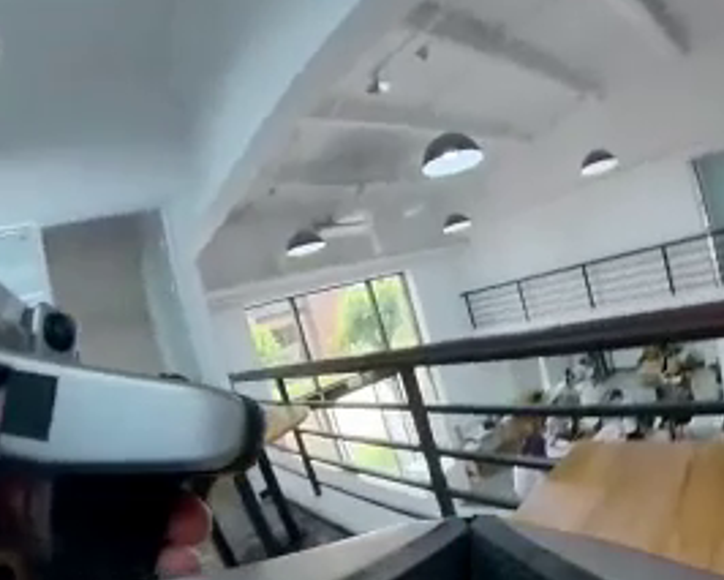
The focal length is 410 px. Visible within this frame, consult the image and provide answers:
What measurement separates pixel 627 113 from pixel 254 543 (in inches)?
267.28

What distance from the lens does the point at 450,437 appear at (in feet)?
21.214

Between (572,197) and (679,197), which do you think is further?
(572,197)

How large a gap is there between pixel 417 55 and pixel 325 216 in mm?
3071

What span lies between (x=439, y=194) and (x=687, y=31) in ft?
15.618

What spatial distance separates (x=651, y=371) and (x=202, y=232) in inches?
306.19

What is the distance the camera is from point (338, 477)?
2.633m

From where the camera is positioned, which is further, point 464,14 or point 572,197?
point 572,197

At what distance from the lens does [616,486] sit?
558 mm

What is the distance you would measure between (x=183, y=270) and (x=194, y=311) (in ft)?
1.012

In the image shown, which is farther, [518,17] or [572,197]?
[572,197]

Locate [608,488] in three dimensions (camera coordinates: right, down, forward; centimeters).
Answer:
(40.3, 34.0, 56.3)

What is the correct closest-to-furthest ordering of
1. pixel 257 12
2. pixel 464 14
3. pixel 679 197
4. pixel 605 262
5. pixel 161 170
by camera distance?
pixel 257 12 < pixel 161 170 < pixel 464 14 < pixel 679 197 < pixel 605 262

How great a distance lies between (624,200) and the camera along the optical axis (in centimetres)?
554.7

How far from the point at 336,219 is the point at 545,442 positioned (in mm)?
4824

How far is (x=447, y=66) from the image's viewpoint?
4.229 meters

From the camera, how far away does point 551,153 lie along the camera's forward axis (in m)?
6.175

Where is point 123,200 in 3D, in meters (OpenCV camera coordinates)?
(-1.738, -0.651, 2.949)

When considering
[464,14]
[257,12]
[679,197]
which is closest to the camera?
[257,12]

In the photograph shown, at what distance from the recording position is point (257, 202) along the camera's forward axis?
19.715 feet

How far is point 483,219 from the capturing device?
296.13 inches

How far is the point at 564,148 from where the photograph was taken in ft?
19.568

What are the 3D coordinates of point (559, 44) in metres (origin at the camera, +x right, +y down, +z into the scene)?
(2.154, -2.974, 4.141)
